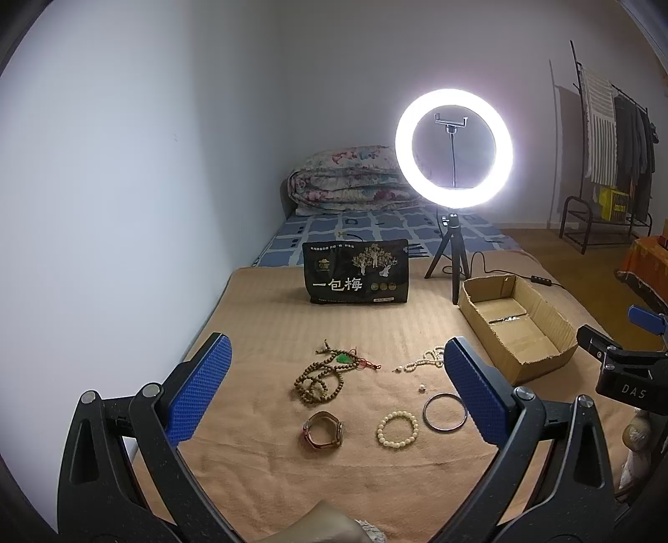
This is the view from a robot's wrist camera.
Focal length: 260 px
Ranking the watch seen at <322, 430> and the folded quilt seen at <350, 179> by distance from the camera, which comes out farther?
The folded quilt is further.
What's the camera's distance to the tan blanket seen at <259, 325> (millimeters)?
The camera is 546 millimeters from the tan blanket seen at <259, 325>.
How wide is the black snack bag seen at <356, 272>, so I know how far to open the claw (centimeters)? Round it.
Approximately 14 centimeters.
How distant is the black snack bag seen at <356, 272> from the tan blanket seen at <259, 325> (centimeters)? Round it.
Somewhere around 25 centimeters.
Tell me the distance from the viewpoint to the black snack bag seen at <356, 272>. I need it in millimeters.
Its depth is about 574 millimeters.
